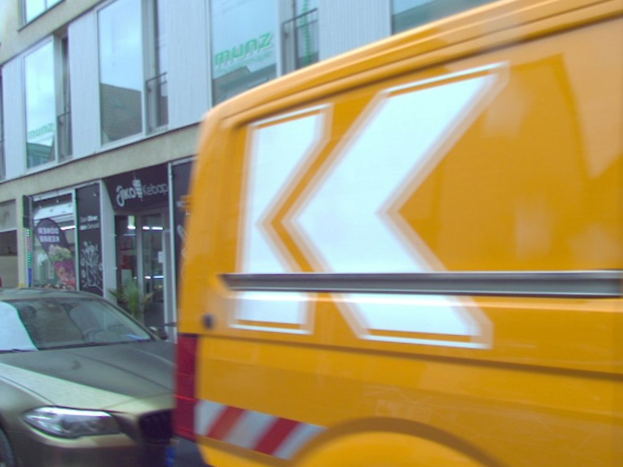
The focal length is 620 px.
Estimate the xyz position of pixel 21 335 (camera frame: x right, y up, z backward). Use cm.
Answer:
(-309, -106, -654)

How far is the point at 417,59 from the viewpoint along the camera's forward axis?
6.22 ft

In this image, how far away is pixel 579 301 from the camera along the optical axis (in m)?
1.48

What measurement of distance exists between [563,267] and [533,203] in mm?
219

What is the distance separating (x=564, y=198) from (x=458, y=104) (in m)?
0.48

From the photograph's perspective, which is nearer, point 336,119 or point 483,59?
point 483,59

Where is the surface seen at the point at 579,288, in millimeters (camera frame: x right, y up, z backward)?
(643, -132, -1513)

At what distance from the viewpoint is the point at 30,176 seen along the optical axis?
13.3 meters

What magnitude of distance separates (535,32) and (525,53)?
0.05m

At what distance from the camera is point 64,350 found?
5.98 meters

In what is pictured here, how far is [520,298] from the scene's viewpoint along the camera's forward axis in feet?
5.13

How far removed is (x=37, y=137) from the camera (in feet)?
43.3

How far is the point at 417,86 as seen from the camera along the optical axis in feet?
6.22

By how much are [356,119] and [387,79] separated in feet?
0.49

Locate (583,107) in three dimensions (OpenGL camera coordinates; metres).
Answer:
(0.69, 0.31, -1.63)

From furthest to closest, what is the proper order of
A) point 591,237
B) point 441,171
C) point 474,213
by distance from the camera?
point 441,171 → point 474,213 → point 591,237

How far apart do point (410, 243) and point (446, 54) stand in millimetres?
633

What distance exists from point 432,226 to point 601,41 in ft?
2.04

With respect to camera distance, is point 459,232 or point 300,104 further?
point 300,104

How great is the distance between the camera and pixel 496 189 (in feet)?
5.90

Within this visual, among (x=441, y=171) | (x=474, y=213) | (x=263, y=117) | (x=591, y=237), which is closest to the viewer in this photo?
(x=591, y=237)

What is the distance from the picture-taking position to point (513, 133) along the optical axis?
5.47 feet

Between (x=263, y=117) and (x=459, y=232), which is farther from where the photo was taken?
(x=263, y=117)
